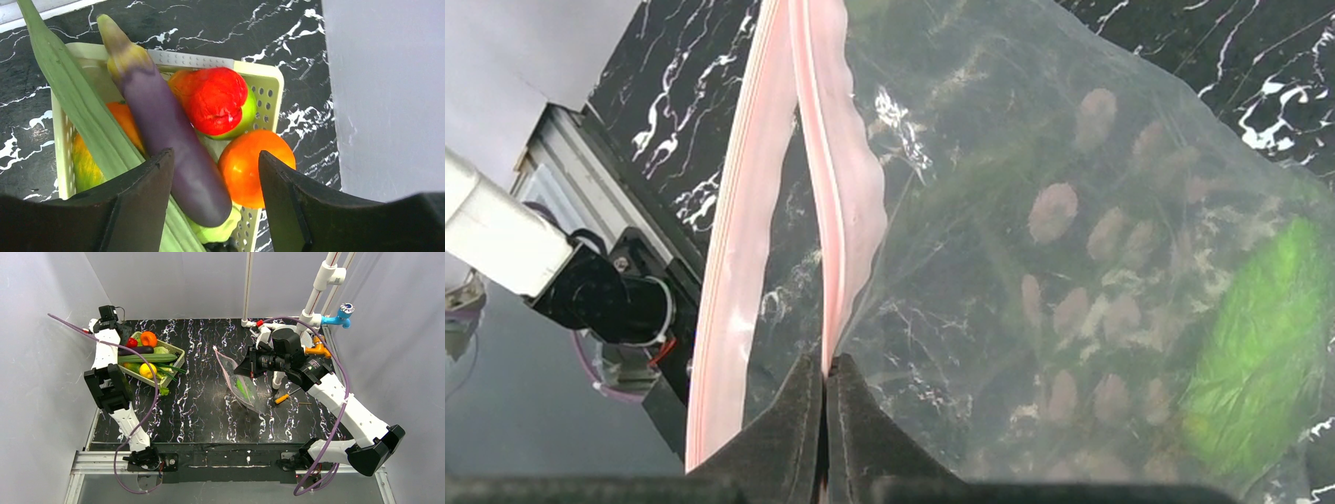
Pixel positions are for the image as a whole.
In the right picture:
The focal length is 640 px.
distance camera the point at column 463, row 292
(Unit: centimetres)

It's 76.7 cm away.

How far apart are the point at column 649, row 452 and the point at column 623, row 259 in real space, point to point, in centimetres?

19.4 cm or so.

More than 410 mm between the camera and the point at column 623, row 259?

yes

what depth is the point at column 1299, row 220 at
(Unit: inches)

14.4 in from the camera.

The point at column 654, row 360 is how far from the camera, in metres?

0.580 m.

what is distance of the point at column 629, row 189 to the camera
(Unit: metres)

The point at column 629, row 189 sits about 0.650 m away.

